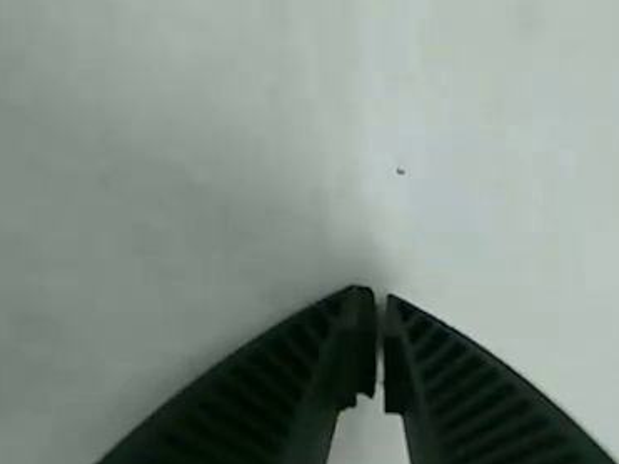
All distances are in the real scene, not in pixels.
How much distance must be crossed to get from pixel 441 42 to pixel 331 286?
0.042m

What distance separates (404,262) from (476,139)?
23 millimetres

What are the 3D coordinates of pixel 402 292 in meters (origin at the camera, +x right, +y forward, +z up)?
(0.015, 0.121, -0.010)

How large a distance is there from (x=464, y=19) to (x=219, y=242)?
51mm

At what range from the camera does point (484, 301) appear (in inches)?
4.77

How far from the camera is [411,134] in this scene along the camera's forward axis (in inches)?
4.52

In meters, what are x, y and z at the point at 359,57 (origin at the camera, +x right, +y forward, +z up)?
(0.007, 0.112, 0.026)

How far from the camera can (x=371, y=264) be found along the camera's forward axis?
0.392 ft

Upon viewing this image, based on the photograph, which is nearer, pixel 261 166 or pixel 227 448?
pixel 227 448

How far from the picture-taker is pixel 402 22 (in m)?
0.111

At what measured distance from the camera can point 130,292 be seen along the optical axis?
120 millimetres

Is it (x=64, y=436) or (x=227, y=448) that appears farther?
(x=64, y=436)

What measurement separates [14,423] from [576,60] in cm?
10.3

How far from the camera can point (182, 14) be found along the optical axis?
0.110m

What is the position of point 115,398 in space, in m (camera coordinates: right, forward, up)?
(-0.030, 0.123, -0.026)

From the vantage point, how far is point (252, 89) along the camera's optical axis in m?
0.113

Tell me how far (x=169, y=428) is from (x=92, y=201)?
0.037 metres

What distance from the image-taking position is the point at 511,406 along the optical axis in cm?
9.6

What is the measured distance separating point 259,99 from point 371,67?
17 mm

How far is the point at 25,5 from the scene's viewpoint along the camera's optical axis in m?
0.110

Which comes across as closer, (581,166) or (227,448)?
(227,448)
